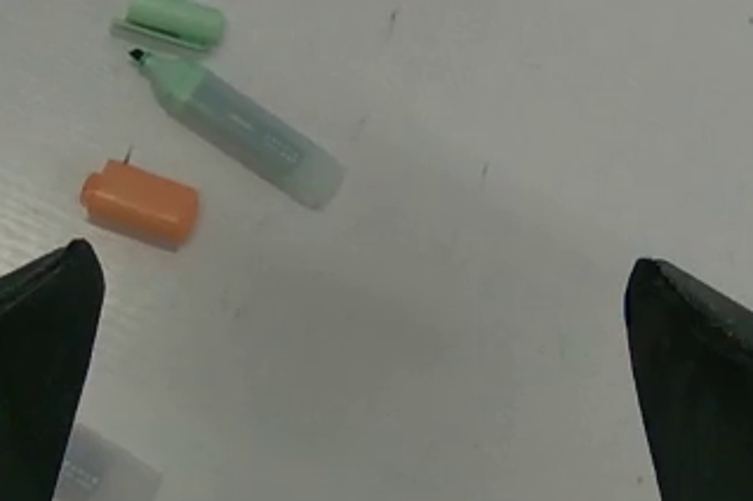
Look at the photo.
A horizontal line sweeps up the photo from the bottom edge. Which of the mint-green pen at (238, 125) or the green cap at (172, 17) does it touch first?
=> The mint-green pen
Seen from the wrist camera, if a straight sideways move brings the gripper against the orange cap at (140, 203), which side of the orange cap at (140, 203), left or right, stays untouched?
=> Left
